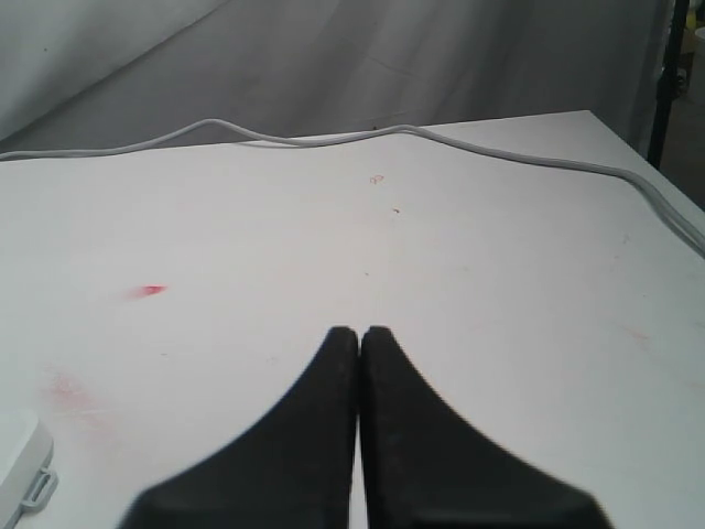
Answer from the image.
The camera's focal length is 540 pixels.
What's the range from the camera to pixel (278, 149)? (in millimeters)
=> 646
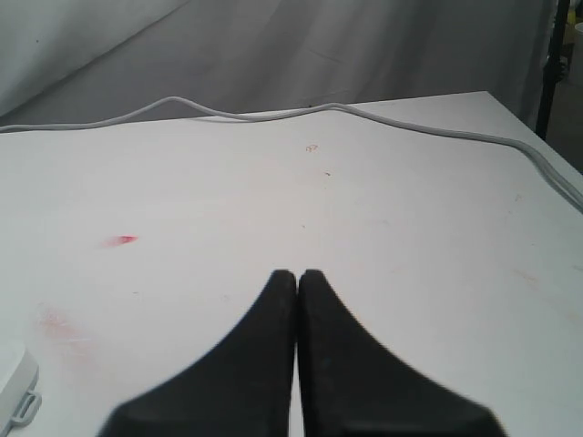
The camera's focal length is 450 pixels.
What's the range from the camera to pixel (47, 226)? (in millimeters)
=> 464
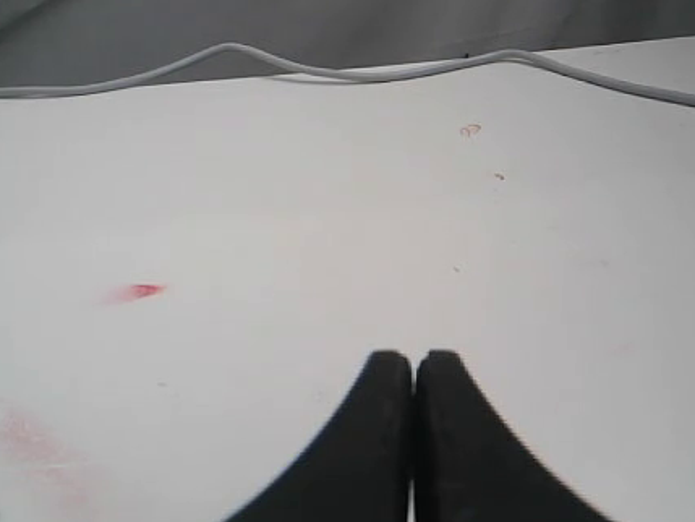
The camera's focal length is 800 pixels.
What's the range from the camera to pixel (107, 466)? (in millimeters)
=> 355
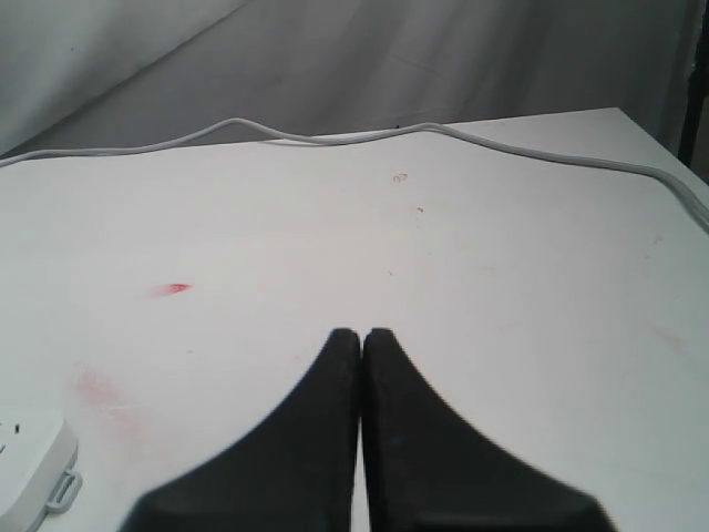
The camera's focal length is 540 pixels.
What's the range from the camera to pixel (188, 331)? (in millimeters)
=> 398
